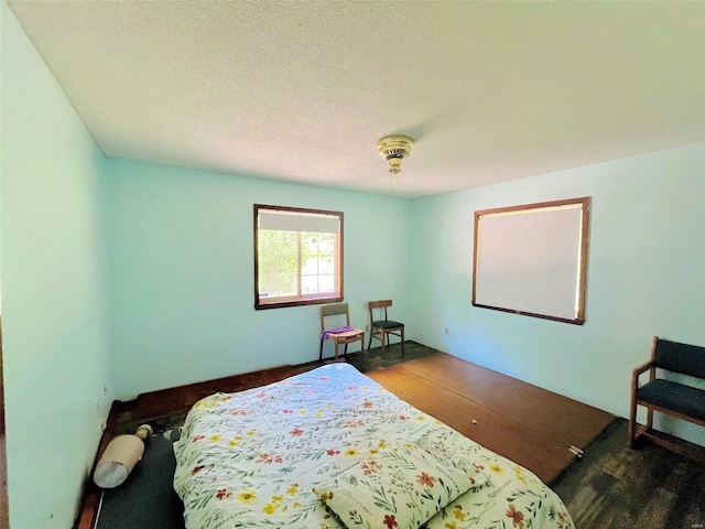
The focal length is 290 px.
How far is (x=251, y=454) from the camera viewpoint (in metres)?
1.54

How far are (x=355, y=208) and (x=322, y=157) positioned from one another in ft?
5.81

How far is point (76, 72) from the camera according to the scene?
1445 mm

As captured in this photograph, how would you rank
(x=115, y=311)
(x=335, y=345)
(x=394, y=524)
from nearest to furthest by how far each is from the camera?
(x=394, y=524) → (x=115, y=311) → (x=335, y=345)

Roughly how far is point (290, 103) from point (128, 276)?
8.28 feet

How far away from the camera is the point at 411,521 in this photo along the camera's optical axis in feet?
3.47

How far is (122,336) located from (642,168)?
524cm

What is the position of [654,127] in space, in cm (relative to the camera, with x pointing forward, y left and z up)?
(202, -213, 97)

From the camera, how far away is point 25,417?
1.11 metres

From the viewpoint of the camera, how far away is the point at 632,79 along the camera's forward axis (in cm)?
145

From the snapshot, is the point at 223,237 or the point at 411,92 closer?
the point at 411,92

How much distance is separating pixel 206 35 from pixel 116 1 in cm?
29

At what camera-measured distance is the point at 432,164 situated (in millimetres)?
2941

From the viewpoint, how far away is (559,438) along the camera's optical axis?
7.93 feet

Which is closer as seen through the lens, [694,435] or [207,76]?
[207,76]

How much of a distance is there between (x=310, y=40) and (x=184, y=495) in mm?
2158

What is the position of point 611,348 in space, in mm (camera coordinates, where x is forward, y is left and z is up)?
(2812, -2544, -826)

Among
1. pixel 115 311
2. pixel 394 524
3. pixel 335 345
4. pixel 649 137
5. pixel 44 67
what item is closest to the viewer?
pixel 394 524

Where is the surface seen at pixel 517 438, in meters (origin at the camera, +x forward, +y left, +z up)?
(2.41, -1.38, -1.46)

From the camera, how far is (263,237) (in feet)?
12.3

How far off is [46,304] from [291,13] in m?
1.69

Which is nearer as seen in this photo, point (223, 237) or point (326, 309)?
point (223, 237)

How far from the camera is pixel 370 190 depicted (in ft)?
14.0
